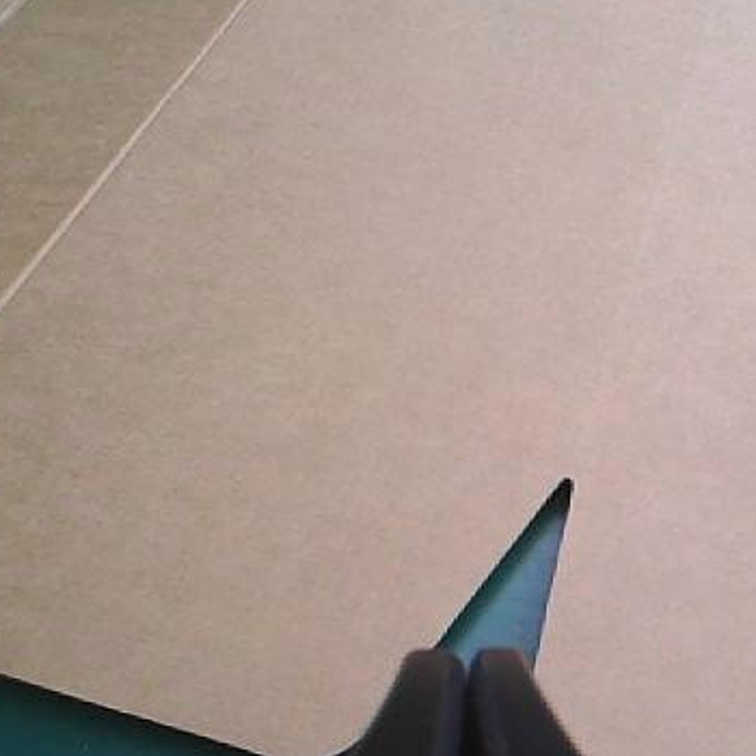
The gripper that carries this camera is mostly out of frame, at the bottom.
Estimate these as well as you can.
<question>Tell me the sideways offset of the brown cut-board box @ [335, 262] relative to the end effector. (Unit: meters)</question>
<answer>0.040 to the left</answer>
<question>Forward distance along the gripper's pointing direction, fingertips to the brown cut-board box @ [335, 262] (meters)? Digits only.</question>
<answer>0.248</answer>
<question>How big a vertical shift, in the tool frame, aims the gripper at the brown cut-board box @ [335, 262] (meters)?</question>
<answer>0.005 up</answer>
